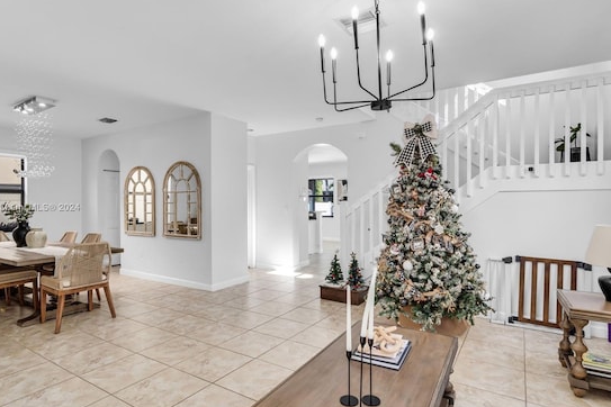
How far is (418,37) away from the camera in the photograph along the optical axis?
3.01 m

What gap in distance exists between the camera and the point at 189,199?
557cm

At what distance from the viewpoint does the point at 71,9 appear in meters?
2.47

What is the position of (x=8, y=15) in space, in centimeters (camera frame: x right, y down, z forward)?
(-211, -134, 253)

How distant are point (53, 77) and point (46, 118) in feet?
7.60

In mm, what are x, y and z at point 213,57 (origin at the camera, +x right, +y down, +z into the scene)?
(-858, -1349, 3345)

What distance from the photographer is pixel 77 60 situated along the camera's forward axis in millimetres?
3337

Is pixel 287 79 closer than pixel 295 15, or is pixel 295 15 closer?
pixel 295 15

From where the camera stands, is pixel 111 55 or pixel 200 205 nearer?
pixel 111 55

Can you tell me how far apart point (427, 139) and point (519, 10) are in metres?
1.20

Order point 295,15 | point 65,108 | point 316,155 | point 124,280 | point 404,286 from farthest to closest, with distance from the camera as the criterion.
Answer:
point 316,155 > point 124,280 > point 65,108 > point 404,286 > point 295,15

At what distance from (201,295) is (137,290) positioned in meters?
1.08

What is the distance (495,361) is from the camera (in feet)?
10.0

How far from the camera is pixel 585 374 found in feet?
8.27

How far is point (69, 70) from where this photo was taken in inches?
141

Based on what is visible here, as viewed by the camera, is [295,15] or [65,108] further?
[65,108]

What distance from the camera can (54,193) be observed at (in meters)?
6.84

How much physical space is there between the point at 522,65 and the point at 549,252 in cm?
191

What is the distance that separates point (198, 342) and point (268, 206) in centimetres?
395

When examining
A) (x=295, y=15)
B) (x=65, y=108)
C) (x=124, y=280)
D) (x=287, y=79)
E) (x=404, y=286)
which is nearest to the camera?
(x=295, y=15)

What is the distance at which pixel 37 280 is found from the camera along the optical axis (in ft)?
14.7

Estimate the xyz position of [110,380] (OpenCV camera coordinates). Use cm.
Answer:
(-147, 134, 267)

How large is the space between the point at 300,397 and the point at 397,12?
8.31ft
